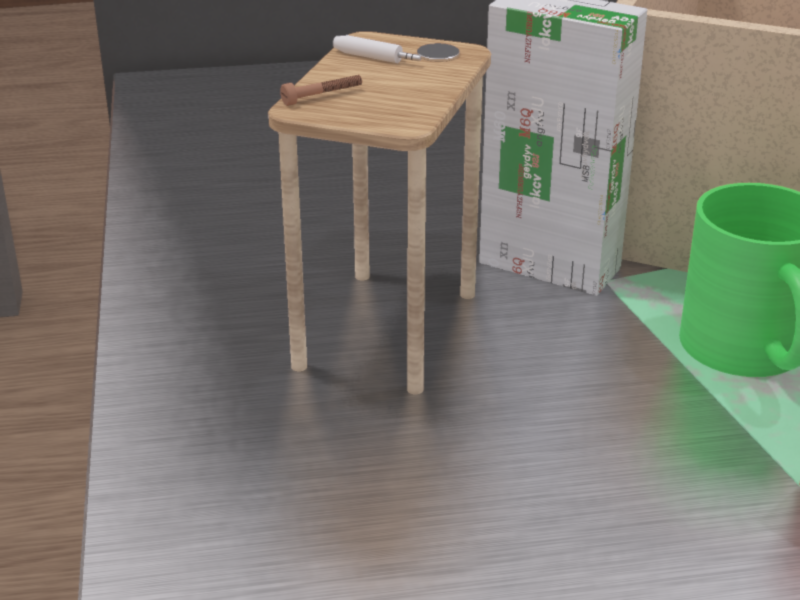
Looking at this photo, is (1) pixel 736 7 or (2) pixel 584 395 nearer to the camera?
(2) pixel 584 395

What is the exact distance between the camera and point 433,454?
2.278ft

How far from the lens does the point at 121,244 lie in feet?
2.915

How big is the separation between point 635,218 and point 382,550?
32.4 centimetres

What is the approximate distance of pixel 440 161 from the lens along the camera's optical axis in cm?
99.8

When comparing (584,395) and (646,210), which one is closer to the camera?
(584,395)

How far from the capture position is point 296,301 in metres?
0.734

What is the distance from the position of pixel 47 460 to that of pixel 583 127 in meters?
1.566

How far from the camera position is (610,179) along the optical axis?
2.591 ft

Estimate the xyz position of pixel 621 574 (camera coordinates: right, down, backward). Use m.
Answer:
(0.106, 0.131, -0.617)

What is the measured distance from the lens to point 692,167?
2.677ft

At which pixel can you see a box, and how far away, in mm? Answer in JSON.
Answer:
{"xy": [559, 138], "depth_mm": 790}

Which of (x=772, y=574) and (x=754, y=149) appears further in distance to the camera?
(x=754, y=149)

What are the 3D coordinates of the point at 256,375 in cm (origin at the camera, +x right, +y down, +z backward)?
(-8.4, 4.4, -75.6)

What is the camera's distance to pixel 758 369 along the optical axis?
750mm

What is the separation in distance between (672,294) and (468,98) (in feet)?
0.629

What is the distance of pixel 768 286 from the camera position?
0.720 metres

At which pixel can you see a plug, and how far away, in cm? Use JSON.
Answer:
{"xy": [373, 49], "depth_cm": 73.0}

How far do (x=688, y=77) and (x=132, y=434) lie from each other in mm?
393
